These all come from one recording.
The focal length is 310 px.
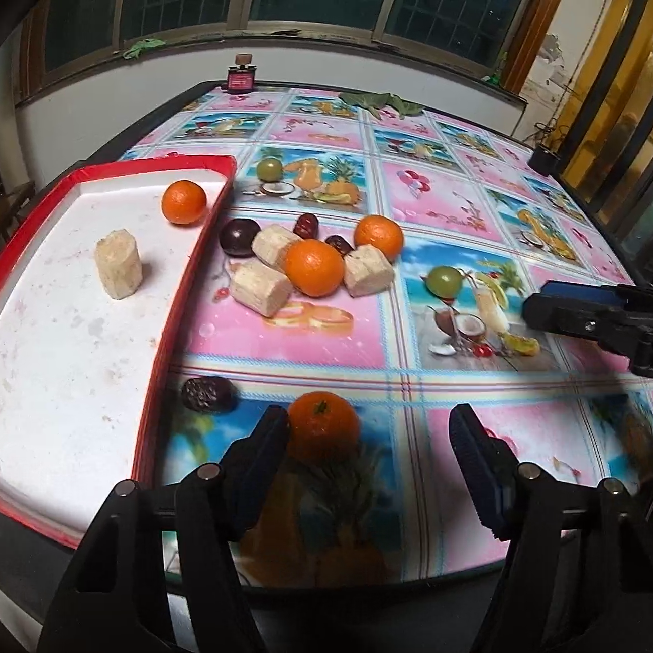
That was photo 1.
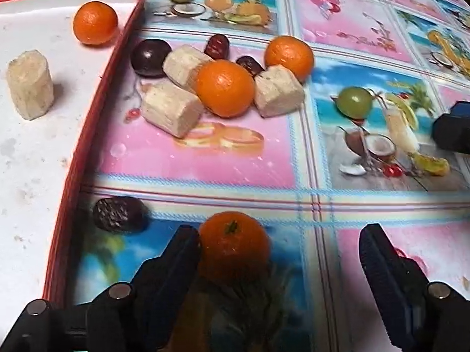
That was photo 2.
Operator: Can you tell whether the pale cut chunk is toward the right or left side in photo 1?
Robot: Left.
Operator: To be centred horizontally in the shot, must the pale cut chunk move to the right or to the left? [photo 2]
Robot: Right.
